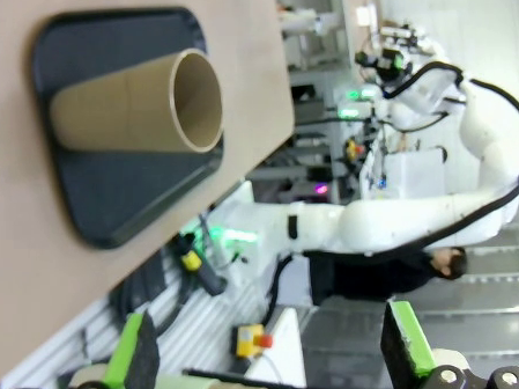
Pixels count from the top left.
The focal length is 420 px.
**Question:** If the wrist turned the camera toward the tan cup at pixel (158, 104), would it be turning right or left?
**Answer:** left

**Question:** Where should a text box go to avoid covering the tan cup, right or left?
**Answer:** right

